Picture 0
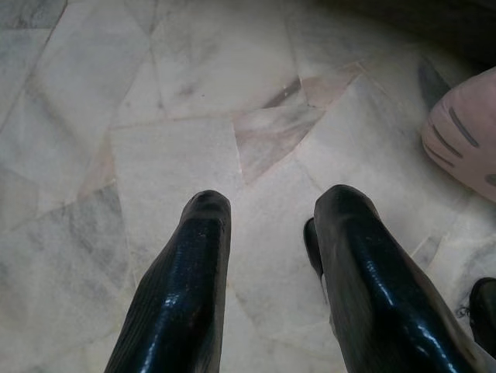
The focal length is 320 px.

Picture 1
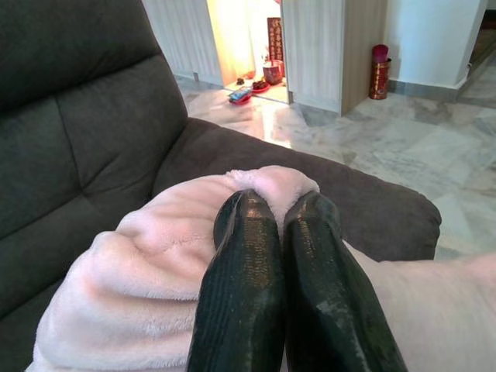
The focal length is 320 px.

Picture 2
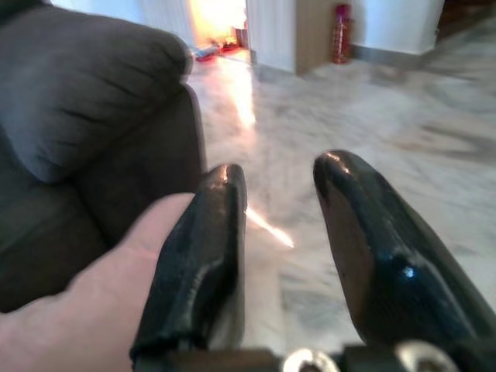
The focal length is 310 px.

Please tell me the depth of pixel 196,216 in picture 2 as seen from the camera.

Its depth is about 2.6 inches.

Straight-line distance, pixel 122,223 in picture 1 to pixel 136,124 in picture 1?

24.6 inches

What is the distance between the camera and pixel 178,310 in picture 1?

The depth is 3.3 inches.

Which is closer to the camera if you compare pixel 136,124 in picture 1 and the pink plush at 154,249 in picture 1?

The closer one is the pink plush at 154,249 in picture 1.

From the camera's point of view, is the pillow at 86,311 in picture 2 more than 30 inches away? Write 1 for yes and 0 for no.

0

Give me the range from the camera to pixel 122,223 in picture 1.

Close to 4.3 inches.

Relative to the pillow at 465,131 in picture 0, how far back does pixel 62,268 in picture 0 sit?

About 9.4 inches further away.

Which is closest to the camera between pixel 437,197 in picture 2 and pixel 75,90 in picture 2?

I'd say pixel 75,90 in picture 2.

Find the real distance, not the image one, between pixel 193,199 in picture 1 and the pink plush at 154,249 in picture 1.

Just about 1.0 inches.

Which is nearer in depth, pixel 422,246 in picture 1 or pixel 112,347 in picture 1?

Pretty sure it's pixel 112,347 in picture 1.

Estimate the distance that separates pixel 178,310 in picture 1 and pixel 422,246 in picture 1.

Roughly 18.1 inches.

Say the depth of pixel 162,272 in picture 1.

Somewhere near 3.5 inches.

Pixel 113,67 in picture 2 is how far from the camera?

I'd say 15.3 inches.

